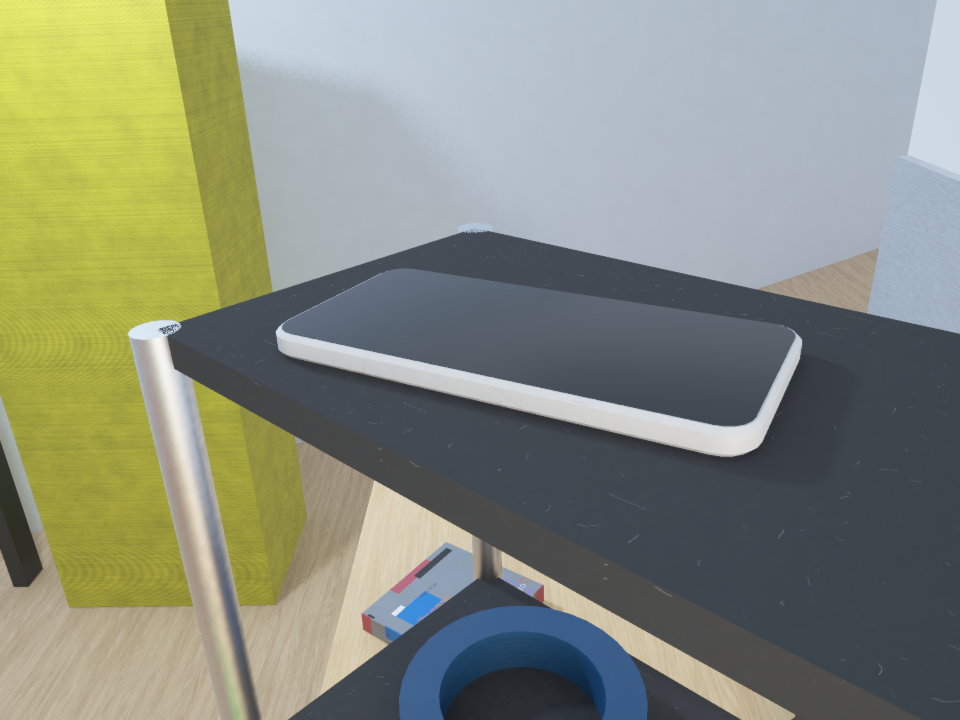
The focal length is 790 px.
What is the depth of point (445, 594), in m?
0.75
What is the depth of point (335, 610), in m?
2.08
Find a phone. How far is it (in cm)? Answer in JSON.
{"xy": [559, 355], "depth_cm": 22.7}
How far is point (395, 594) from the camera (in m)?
0.75
